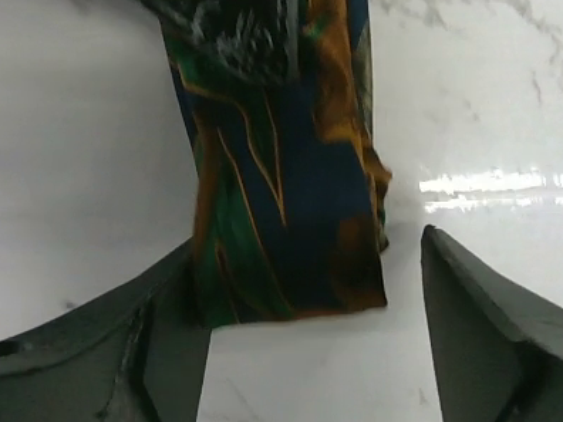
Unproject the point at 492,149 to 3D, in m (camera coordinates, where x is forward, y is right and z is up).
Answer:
(0.149, 0.058, 0.017)

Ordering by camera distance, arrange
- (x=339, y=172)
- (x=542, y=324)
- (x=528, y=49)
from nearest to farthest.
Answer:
(x=542, y=324) → (x=339, y=172) → (x=528, y=49)

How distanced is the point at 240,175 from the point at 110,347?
1.99 inches

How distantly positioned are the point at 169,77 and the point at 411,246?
0.266 ft

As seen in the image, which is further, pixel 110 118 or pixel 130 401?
pixel 110 118

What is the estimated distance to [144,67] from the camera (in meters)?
0.145

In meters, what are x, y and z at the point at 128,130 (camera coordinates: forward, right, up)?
(0.151, -0.040, 0.022)

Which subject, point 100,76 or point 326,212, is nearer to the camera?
point 326,212

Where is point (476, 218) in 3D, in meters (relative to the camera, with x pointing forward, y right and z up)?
(0.156, 0.056, -0.002)

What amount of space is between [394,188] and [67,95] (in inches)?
3.56

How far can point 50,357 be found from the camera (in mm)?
74

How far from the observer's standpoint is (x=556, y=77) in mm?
142

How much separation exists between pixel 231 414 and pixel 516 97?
126mm

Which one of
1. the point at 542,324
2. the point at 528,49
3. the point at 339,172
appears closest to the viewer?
the point at 542,324

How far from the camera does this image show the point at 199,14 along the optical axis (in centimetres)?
11.1

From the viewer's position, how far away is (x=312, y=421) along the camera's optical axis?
0.585 feet

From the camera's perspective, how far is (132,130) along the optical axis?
5.93 inches

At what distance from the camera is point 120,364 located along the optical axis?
8.1cm

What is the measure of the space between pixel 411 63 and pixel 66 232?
10.5 centimetres

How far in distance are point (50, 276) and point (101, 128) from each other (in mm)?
46

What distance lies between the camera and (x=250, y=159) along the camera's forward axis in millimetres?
120

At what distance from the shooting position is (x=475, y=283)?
10.3cm

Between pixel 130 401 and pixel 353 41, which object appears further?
pixel 353 41
